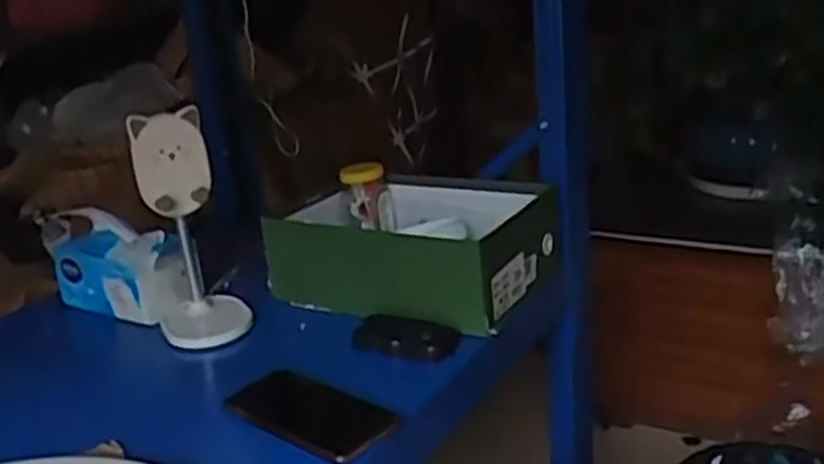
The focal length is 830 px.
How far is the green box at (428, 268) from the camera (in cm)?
101.9
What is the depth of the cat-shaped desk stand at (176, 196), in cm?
93.6
